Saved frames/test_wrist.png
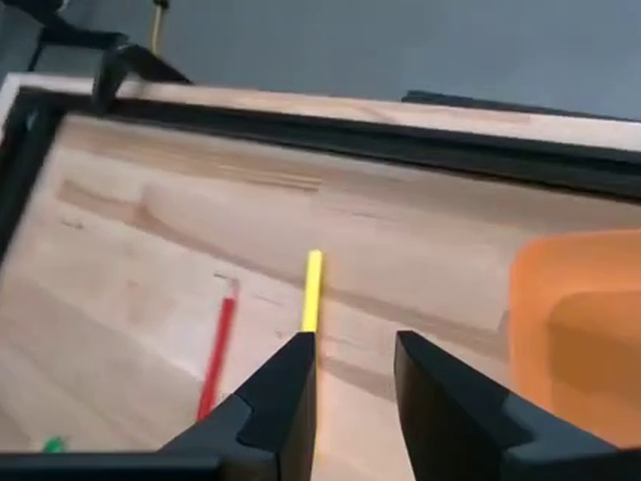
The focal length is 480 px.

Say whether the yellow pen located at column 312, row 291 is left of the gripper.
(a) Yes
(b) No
a
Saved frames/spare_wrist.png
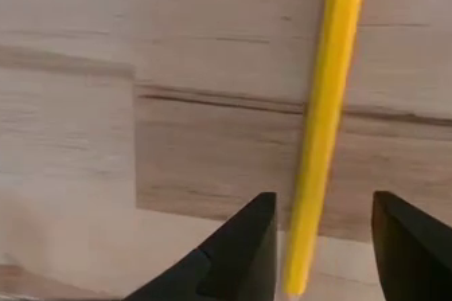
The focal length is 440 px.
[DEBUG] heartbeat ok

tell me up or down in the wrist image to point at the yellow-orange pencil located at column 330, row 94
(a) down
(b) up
b
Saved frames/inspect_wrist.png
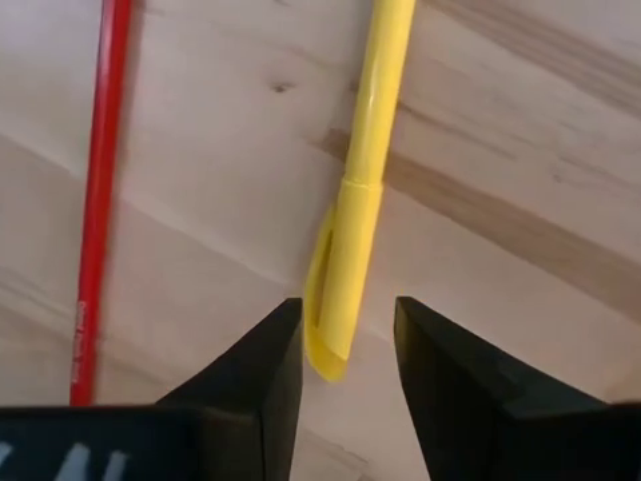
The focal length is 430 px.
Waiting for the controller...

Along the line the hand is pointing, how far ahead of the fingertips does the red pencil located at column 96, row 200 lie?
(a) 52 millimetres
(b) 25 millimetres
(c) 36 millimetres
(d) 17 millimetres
c
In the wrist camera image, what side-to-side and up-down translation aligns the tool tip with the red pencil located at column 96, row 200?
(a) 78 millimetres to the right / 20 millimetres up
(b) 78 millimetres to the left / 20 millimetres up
b
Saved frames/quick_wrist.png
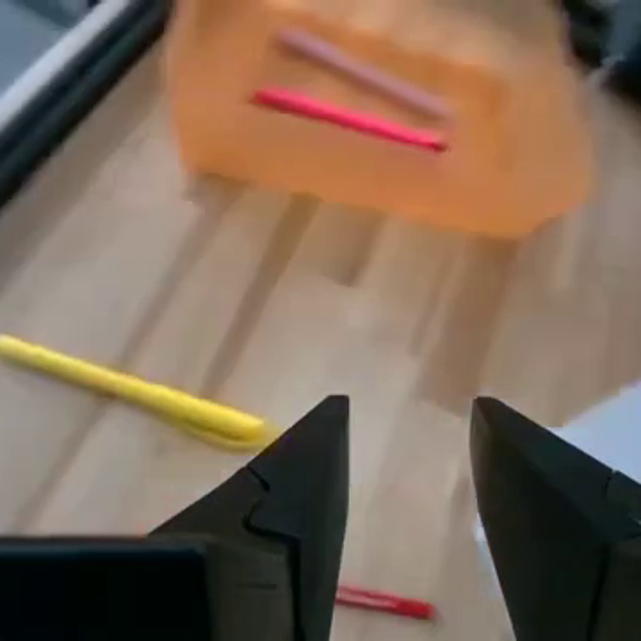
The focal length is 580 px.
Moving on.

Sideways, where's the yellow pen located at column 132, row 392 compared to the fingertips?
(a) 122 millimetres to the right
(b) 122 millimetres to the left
b
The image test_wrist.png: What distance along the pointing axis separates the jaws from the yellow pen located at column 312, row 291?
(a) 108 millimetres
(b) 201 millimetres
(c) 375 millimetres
b
